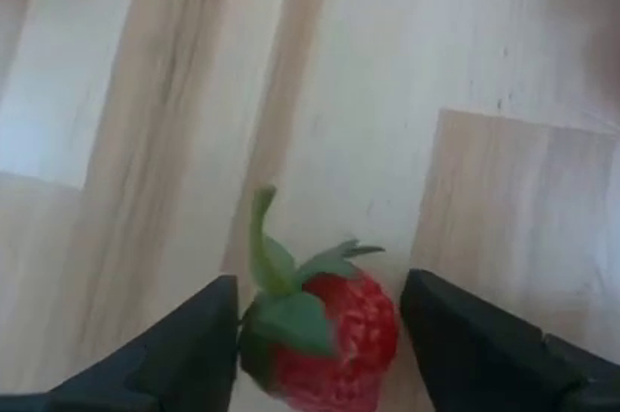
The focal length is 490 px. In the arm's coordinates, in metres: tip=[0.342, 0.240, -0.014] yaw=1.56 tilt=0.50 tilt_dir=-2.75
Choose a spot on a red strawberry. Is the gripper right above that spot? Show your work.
Red strawberry: at (326, 344)
Spot straight below the gripper: (327, 292)
Offset right in the picture ≈ 0.002 m
Offset up in the picture ≈ -0.008 m
Picture right, in the arm's axes = (cos(yaw), sin(yaw)) = (cos(1.56), sin(1.56)) = (0.011, 1.000)
Picture up, in the arm's axes = (-sin(yaw), cos(yaw)) = (-1.000, 0.011)
Move = offset right * picture right + offset up * picture up = 0.002 * (0.011, 1.000) + (-0.008) * (-1.000, 0.011) = (0.008, 0.002) m
New position = tip + move = (0.342, 0.240) + (0.008, 0.002) = (0.350, 0.242) m
Length of the move = sqrt(0.008^2 + 0.002^2) = 0.008 m
Lined up (within 0.02 m)? 0.008 < 0.02, so yes
